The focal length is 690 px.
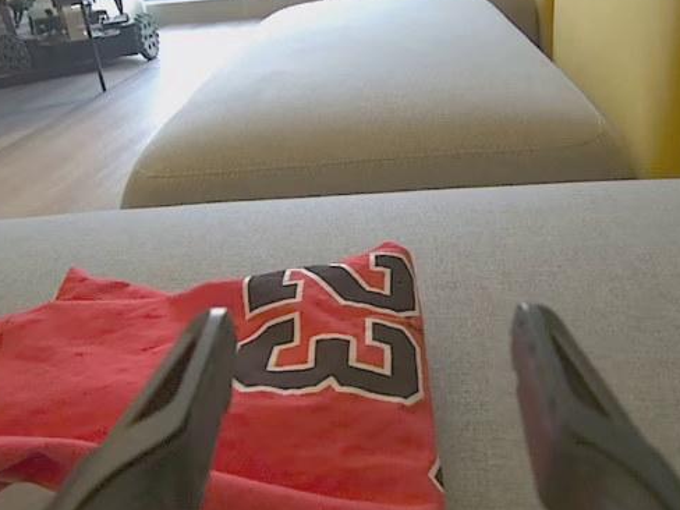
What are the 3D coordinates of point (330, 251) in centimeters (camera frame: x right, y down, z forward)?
(-0.4, -0.2, 42.5)

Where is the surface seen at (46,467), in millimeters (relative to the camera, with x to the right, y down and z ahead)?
(-98, 72, 242)

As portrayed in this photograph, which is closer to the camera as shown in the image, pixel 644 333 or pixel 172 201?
pixel 644 333

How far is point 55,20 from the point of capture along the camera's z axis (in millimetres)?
2994

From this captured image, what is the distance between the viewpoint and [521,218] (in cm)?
43.7

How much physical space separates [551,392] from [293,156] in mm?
690

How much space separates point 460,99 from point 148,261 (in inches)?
18.88

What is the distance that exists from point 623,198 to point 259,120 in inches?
18.66

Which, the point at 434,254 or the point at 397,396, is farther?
the point at 434,254

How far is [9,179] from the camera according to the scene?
185.4 centimetres

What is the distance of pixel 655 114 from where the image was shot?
687 millimetres

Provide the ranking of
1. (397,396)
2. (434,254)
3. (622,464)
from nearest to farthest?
(622,464) → (397,396) → (434,254)

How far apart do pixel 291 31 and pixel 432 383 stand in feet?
3.53

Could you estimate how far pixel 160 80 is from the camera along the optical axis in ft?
8.84

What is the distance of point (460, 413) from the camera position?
0.29 meters

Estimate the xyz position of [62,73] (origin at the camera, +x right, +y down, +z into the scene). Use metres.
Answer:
(-1.176, -0.773, 2.949)

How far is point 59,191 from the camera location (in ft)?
5.70

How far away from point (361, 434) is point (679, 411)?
0.13 meters

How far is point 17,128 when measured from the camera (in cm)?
227.7

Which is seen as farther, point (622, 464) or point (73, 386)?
point (73, 386)

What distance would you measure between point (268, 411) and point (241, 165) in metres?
0.54

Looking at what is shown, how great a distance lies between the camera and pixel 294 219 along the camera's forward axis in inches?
18.72

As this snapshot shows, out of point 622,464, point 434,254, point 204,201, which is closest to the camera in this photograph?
point 622,464
